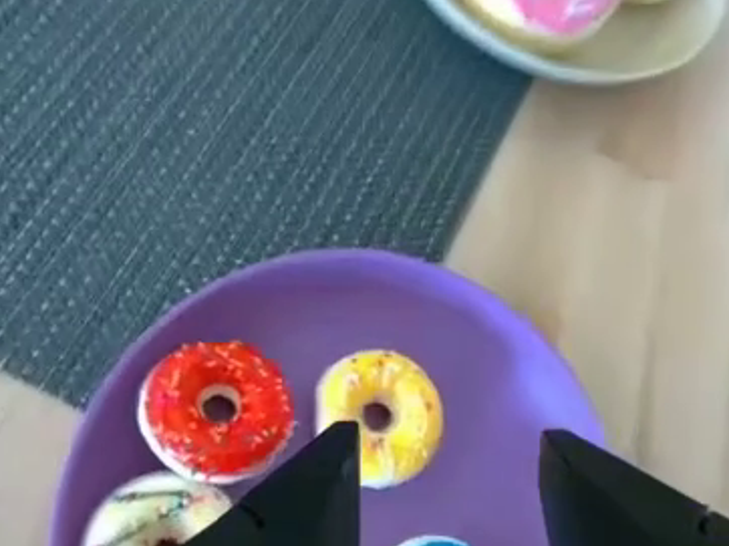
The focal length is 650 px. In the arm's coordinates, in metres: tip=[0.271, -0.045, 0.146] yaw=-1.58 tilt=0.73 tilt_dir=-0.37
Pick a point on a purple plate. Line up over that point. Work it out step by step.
Purple plate: at (496, 365)
Spot straight below the gripper: (307, 513)
Offset right in the picture ≈ 0.072 m
Offset up in the picture ≈ 0.059 m
Picture right, in the arm's axes = (cos(yaw), sin(yaw)) = (cos(-1.58), sin(-1.58)) = (-0.009, -1.000)
Picture up, in the arm's axes = (-sin(yaw), cos(yaw)) = (1.000, -0.009)
Move = offset right × picture right + offset up × picture up = 0.072 × (-0.009, -1.000) + 0.059 × (1.000, -0.009) = (0.058, -0.073) m
Target = tip + move = (0.271, -0.045) + (0.058, -0.073) = (0.329, -0.118) m
Distance to move = √(0.058² + (-0.073)²) = 0.093 m
Lined up to begin with (within 0.02 m)? 0.093 ≥ 0.02, so no
